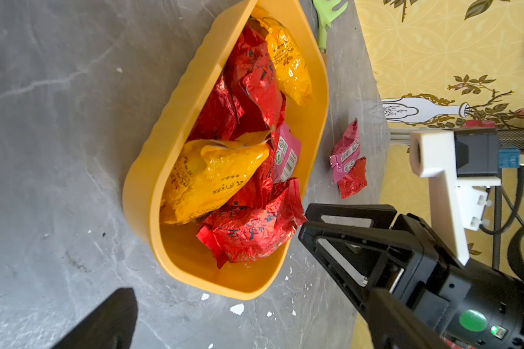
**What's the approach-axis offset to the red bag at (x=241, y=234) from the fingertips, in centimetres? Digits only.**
10.7

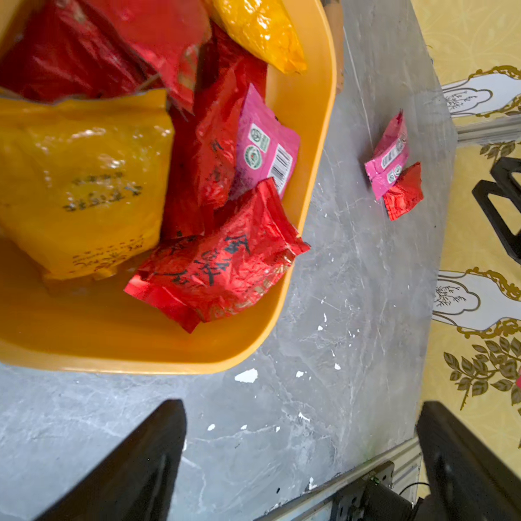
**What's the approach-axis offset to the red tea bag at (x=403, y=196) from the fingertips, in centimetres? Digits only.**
37.6

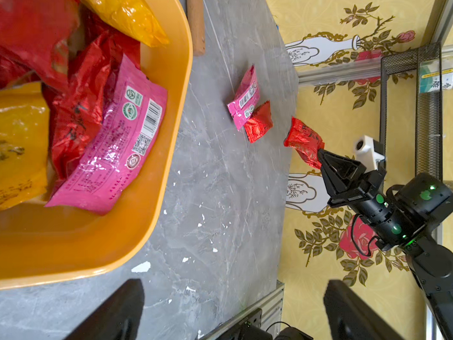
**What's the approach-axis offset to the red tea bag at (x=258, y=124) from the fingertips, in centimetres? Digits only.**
40.4

